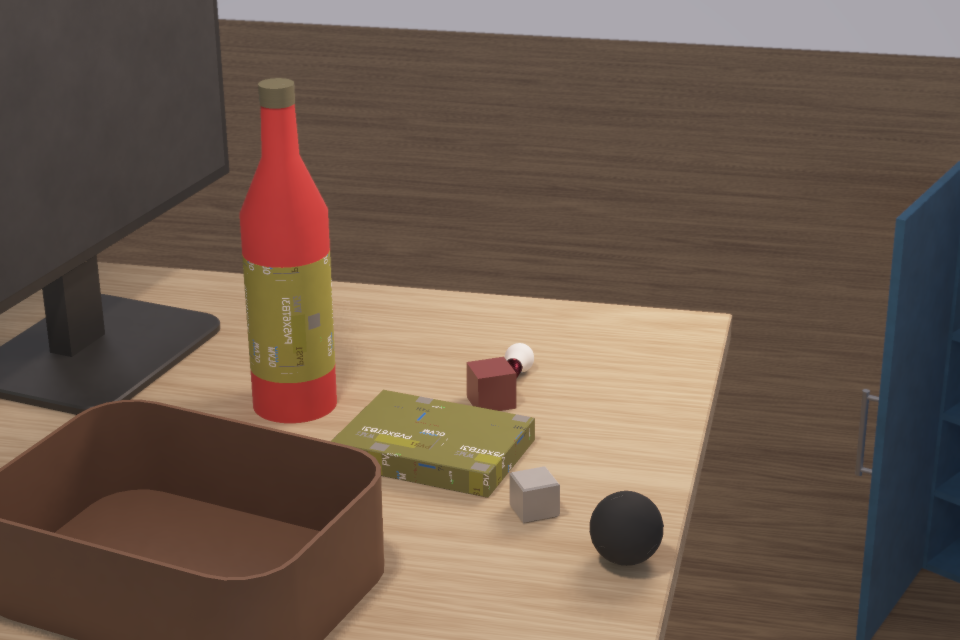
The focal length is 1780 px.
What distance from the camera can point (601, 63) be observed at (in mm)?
5802

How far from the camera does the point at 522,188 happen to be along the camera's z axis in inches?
187.37

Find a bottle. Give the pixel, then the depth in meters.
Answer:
(287, 273), 1.517 meters

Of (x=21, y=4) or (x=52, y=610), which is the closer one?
(x=52, y=610)

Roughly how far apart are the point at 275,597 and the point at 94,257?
58.3 centimetres

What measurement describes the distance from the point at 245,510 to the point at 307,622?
20.4cm

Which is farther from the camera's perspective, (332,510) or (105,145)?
(105,145)

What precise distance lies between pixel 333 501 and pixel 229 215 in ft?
10.762

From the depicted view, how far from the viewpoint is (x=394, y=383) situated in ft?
5.403

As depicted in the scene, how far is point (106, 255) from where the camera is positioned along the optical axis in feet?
14.312

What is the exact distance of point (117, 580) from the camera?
48.75 inches

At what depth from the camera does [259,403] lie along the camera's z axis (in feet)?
5.196

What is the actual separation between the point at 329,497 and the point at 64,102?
0.464 metres

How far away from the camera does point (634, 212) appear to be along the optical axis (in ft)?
15.067

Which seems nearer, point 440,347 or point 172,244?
point 440,347

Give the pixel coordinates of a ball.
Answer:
[626,528]

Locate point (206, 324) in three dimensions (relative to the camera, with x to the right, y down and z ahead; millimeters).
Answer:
(-268, 4, 1745)

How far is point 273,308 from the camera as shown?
5.025ft

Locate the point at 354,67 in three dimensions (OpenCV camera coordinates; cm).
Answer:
(-40.8, -82.1, 578.6)
